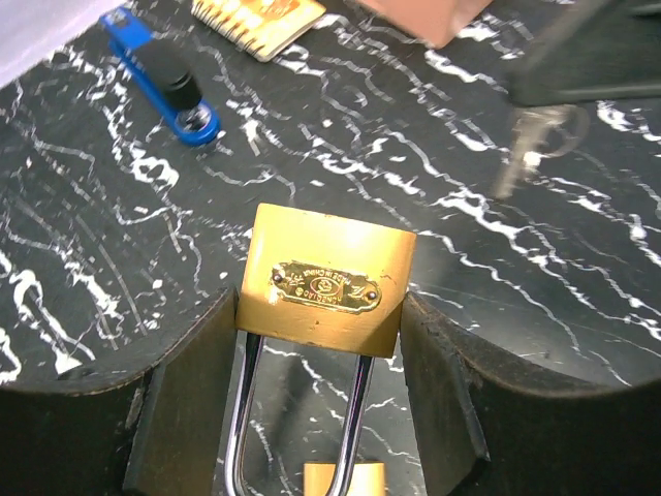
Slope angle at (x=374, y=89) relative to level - 0 deg
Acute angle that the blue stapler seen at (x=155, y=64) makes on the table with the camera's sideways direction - 49 deg
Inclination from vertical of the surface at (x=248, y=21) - 89 deg
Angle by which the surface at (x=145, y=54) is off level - 9 deg
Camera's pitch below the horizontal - 68 deg
